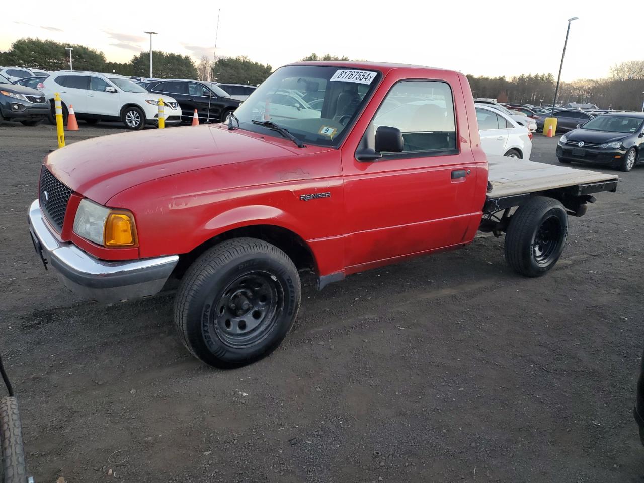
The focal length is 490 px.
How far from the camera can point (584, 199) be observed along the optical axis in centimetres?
552

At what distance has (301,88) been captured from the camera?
397 centimetres

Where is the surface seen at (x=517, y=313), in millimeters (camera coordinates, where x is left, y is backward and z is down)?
(-1734, -4316, 639)

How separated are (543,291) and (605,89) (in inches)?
2960

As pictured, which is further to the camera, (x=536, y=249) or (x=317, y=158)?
(x=536, y=249)

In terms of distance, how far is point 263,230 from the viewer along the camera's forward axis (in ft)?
11.2

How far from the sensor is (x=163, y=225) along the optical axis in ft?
8.94

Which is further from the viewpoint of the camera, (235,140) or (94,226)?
(235,140)

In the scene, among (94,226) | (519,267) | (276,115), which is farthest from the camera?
(519,267)

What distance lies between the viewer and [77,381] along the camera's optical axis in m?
2.99

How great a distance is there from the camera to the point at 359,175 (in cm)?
345

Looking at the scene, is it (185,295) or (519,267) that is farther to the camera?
(519,267)

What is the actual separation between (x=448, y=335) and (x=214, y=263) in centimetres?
199

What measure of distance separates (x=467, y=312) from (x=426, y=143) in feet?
4.98

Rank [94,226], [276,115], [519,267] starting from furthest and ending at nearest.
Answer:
[519,267] → [276,115] → [94,226]

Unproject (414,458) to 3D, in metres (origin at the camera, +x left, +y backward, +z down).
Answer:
(-0.49, -2.57, 1.14)

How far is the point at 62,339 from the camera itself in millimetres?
3404

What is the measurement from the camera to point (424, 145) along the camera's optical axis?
3.92 m

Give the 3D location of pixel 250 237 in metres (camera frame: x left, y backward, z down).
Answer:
(0.47, -3.25, -0.03)

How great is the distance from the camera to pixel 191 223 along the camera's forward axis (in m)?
2.80

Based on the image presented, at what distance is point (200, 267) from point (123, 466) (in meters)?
1.11

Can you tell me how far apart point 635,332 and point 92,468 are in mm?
4127

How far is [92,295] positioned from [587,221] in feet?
24.5
